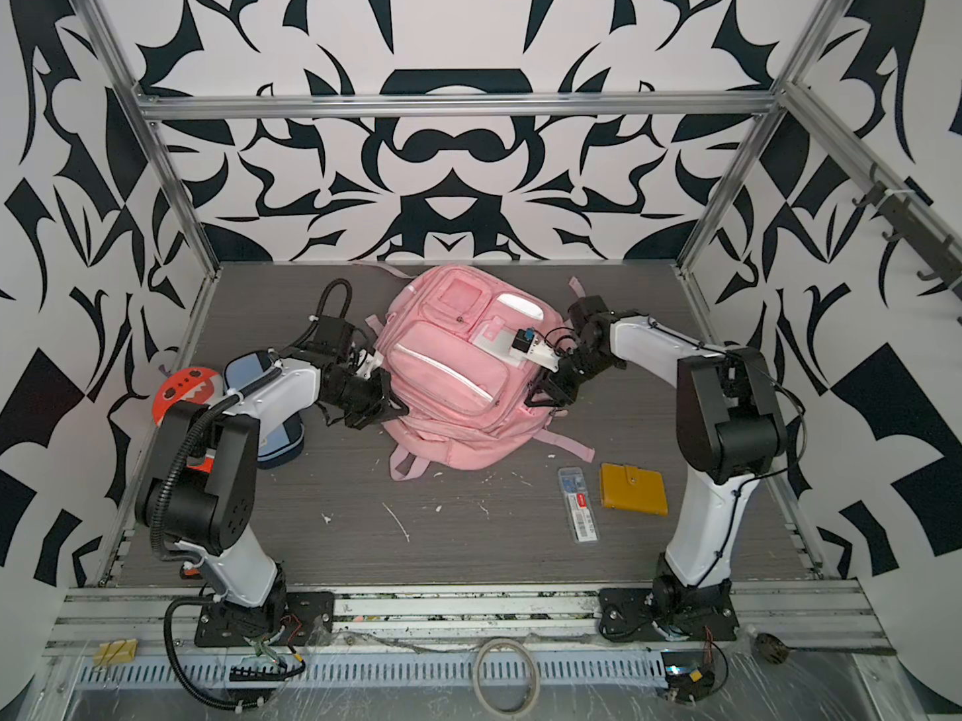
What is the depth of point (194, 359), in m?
1.080
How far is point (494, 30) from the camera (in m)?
0.873
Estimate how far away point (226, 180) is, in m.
1.107
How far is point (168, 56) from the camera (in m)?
0.900
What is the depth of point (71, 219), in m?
0.800
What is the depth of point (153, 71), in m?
0.924
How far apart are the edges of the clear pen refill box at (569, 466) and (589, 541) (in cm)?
12.5
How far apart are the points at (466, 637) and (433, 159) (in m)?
0.878
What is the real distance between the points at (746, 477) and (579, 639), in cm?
36.9
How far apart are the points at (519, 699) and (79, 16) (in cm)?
124.1
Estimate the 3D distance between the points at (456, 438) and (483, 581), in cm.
22.5
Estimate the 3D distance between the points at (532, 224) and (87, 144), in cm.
90.5
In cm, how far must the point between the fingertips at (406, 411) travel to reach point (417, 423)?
3.5
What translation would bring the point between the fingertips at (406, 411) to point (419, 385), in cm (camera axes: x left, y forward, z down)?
-2.2, 0.7, -4.5
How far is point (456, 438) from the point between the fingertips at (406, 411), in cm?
10.0
